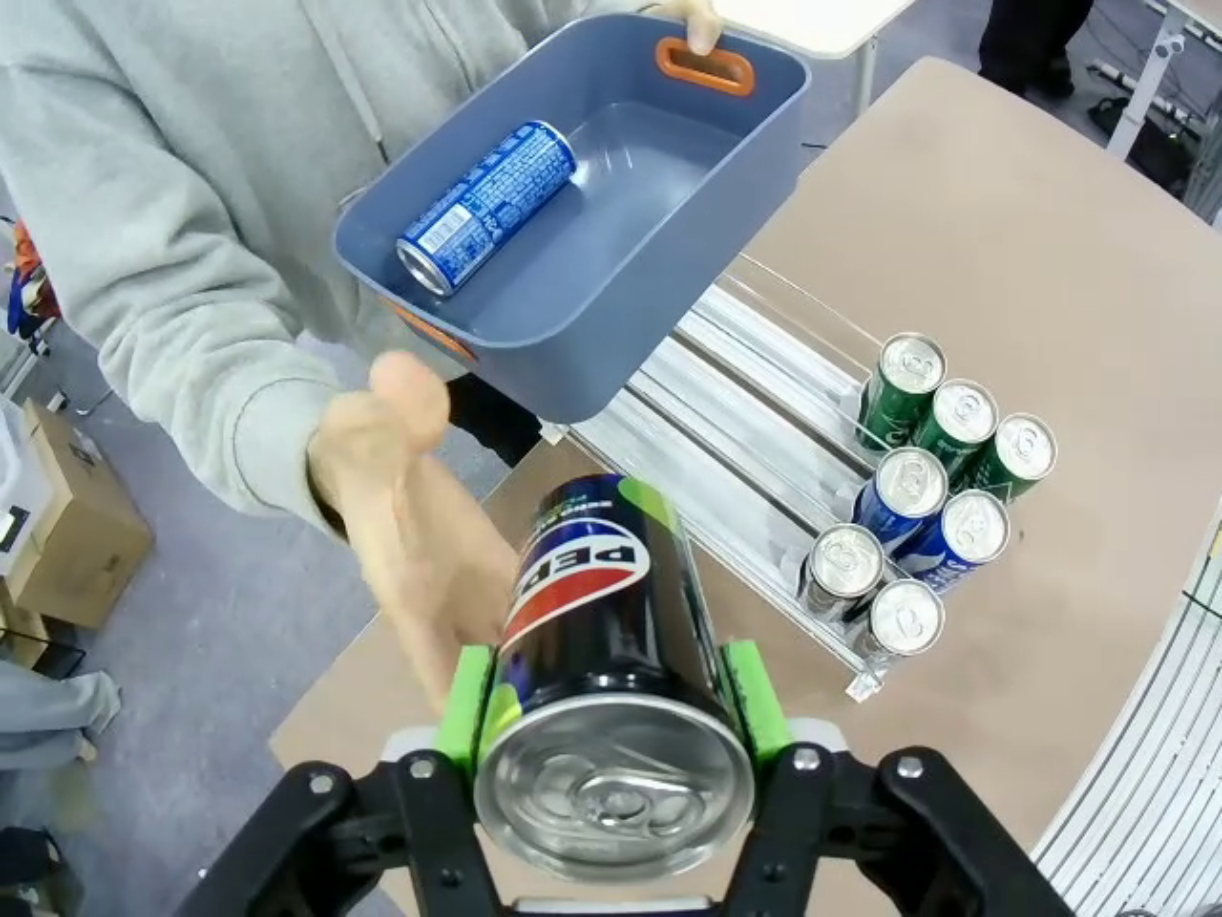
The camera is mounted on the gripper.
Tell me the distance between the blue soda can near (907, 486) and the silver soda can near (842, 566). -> 0.071 m
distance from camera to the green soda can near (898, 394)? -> 0.479 m
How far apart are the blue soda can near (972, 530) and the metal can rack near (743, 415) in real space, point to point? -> 0.254 m
